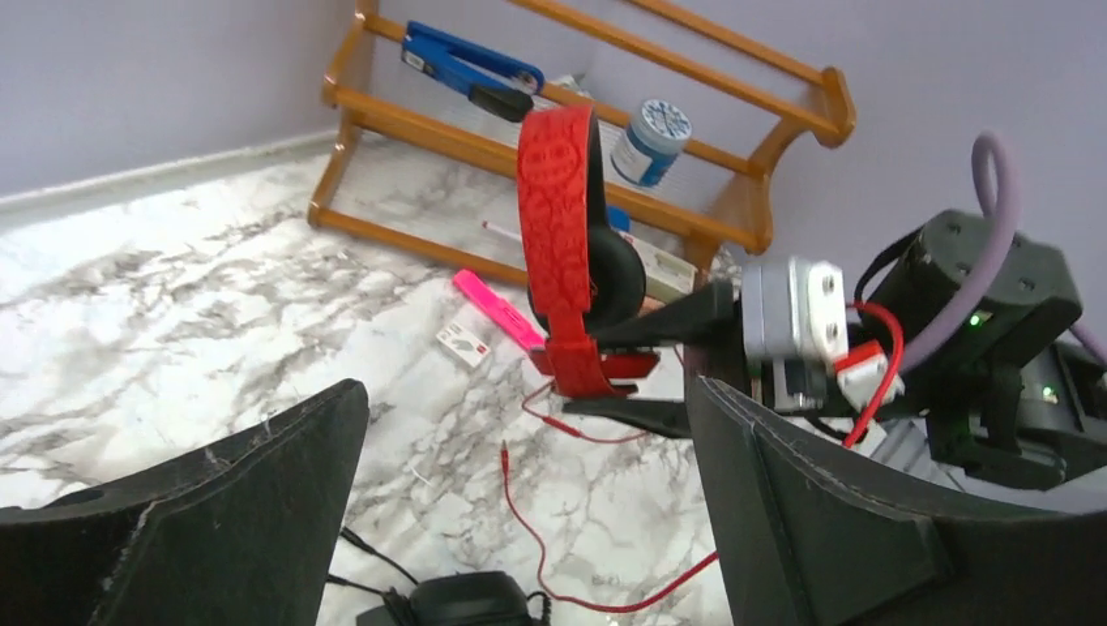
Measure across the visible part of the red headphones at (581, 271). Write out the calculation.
Physical span ≈ 16.3 cm
Opposite edges: (556, 109), (601, 395)
Span in pixels = sqrt((601 - 556)^2 + (395 - 109)^2) = 290 px
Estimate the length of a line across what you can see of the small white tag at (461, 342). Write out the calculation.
Physical span ≈ 5.4 cm
Opposite edges: (445, 328), (482, 361)
Span in pixels = sqrt((482 - 445)^2 + (361 - 328)^2) = 50 px
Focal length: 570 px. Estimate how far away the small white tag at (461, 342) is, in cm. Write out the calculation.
Distance = focal length * physical span / span in pixels = 570 * 5.4 / 50 = 61.6 cm
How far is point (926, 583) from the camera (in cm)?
5.8
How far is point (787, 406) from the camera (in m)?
0.27
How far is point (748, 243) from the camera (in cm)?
64.1
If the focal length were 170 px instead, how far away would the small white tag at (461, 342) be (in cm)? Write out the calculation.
Distance = focal length * physical span / span in pixels = 170 * 5.4 / 50 = 18.4 cm
